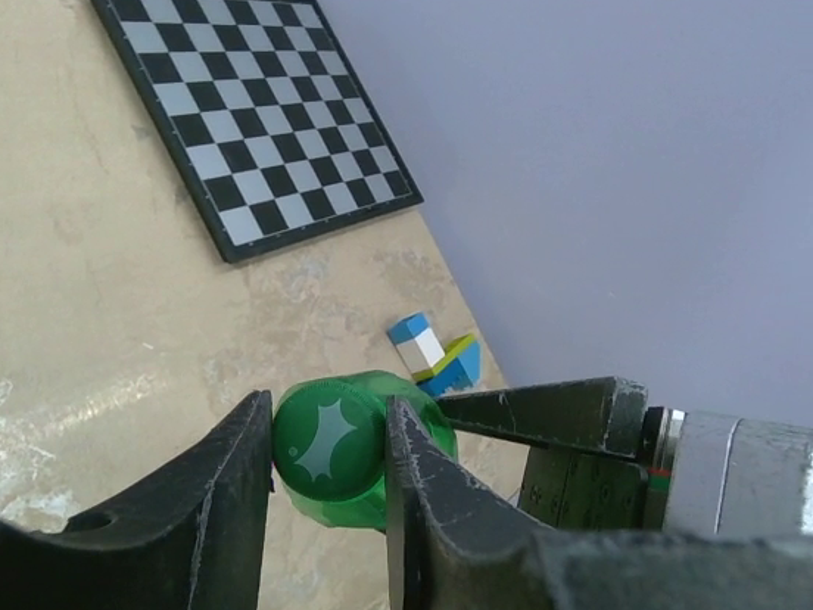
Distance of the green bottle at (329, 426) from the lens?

about 13.9 centimeters

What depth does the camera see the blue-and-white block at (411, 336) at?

about 63.6 centimeters

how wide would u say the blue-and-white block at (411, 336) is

about 4.5 centimeters

